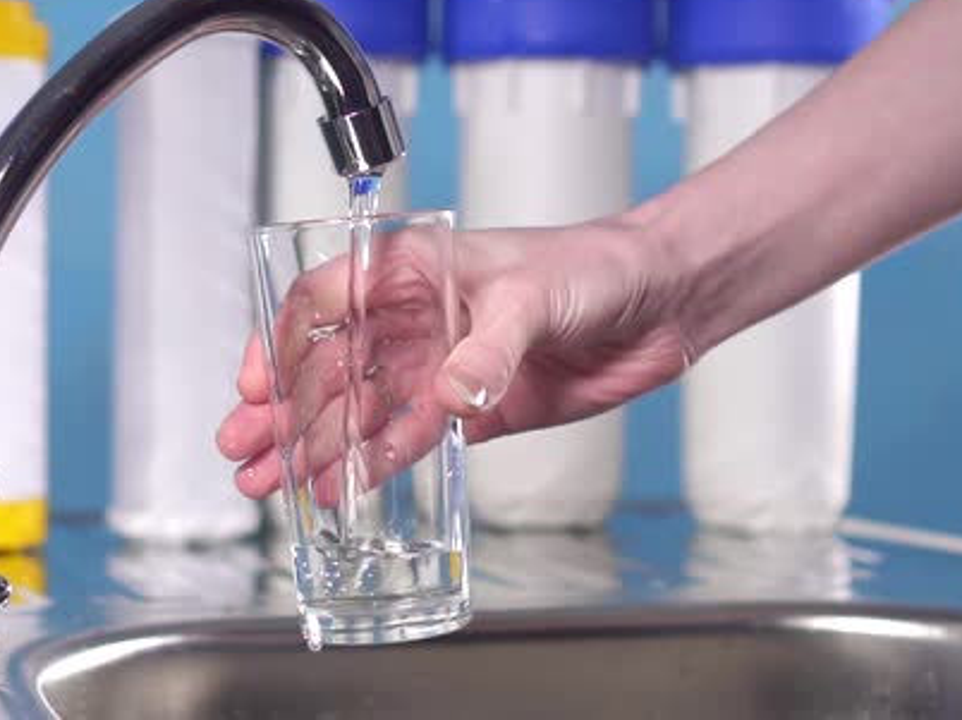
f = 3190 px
How much jaw opening does the clear glass tumbler require?
Answer:
0.056 m
Estimate the camera's range to the clear glass tumbler.
Answer:
1.008 m
How long is the clear glass tumbler at its longest point?
Answer:
0.134 m
For this image, determine the depth of the curved faucet spout.
Answer:
0.924 m
